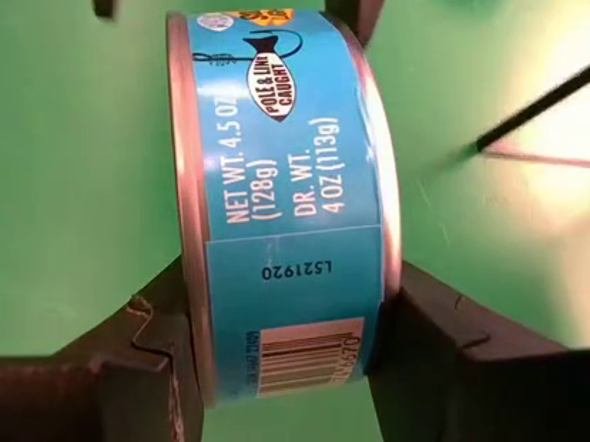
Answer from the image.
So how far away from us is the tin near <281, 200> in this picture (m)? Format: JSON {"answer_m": 0.067}
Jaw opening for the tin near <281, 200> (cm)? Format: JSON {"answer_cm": 3.3}
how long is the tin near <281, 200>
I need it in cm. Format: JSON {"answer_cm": 6.8}
